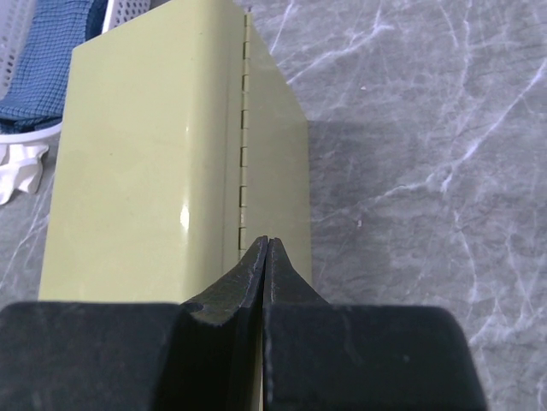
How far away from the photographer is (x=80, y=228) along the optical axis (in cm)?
21.8

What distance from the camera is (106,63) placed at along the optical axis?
23.8 cm

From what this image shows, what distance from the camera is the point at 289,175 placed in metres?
0.297

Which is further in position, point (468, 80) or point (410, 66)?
point (410, 66)

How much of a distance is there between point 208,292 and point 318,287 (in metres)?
0.273

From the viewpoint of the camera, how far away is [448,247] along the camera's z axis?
315 millimetres

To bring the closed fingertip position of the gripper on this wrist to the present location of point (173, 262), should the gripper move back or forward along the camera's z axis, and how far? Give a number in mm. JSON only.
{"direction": "forward", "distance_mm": 27}

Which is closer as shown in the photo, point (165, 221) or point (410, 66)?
point (165, 221)

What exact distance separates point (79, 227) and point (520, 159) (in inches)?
14.67

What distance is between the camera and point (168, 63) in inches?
8.18

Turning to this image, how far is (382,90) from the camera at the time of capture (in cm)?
36.8

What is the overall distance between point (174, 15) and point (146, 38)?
0.025 meters

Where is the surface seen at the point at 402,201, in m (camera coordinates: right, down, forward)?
(0.124, -0.002, 0.337)

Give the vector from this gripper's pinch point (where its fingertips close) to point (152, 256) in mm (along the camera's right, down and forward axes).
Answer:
(-64, 11, 35)

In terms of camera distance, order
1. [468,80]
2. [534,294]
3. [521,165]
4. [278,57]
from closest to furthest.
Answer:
[534,294]
[521,165]
[468,80]
[278,57]

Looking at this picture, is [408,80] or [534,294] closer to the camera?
[534,294]

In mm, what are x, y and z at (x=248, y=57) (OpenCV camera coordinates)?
(-20, -94, 217)

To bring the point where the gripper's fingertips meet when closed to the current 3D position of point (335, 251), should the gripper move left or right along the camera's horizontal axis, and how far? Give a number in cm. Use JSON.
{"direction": "right", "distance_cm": 6.3}

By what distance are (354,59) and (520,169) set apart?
0.207 m

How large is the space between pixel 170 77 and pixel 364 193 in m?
0.224

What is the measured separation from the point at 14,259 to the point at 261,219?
0.484 meters

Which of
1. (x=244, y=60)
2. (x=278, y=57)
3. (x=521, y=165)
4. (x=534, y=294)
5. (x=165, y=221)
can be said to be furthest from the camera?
(x=278, y=57)

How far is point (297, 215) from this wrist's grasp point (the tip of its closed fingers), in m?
0.163

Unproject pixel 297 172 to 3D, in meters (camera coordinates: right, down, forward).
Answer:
(0.016, -0.029, 0.322)

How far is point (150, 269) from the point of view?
0.183 m

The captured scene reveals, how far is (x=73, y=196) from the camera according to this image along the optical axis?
228mm

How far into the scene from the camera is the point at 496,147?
0.320 m
